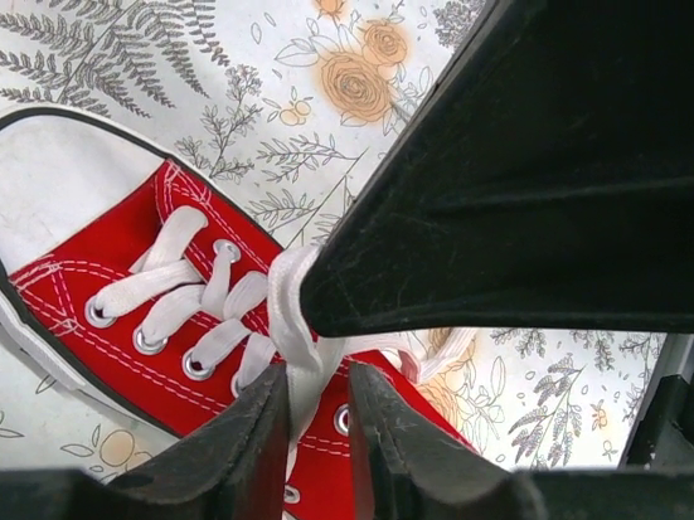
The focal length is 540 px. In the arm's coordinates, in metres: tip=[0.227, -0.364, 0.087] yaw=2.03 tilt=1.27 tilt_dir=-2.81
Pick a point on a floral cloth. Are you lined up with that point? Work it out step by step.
Floral cloth: at (275, 87)
Spot straight below the gripper: (319, 375)
Gap right in the image ≈ 0.003 m
Gap up in the image ≈ 0.161 m
Image right, in the arm's axes = (cos(yaw), sin(yaw)) = (cos(2.03), sin(2.03)) = (-0.443, 0.896)
Image up, in the arm's axes = (-sin(yaw), cos(yaw)) = (-0.896, -0.443)
Move = gap right × image right + gap up × image up = 0.003 × (-0.443, 0.896) + 0.161 × (-0.896, -0.443) = (-0.146, -0.069) m
Goal = tip + move = (0.227, -0.364) + (-0.146, -0.069) = (0.081, -0.433) m
Length of the move = √((-0.146)² + (-0.069)²) = 0.161 m
Lined up (within 0.02 m)? 0.161 ≥ 0.02, so no
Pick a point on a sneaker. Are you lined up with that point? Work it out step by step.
Sneaker: at (137, 282)
Spot straight below the gripper: (319, 375)
Gap right in the image ≈ -0.050 m
Gap up in the image ≈ 0.028 m
Image right, in the arm's axes = (cos(yaw), sin(yaw)) = (cos(2.03), sin(2.03)) = (-0.443, 0.896)
Image up, in the arm's axes = (-sin(yaw), cos(yaw)) = (-0.896, -0.443)
Move = gap right × image right + gap up × image up = -0.050 × (-0.443, 0.896) + 0.028 × (-0.896, -0.443) = (-0.003, -0.057) m
Goal = tip + move = (0.227, -0.364) + (-0.003, -0.057) = (0.224, -0.421) m
Length of the move = √((-0.003)² + (-0.057)²) = 0.057 m
Lined up (within 0.02 m)? 0.057 ≥ 0.02, so no
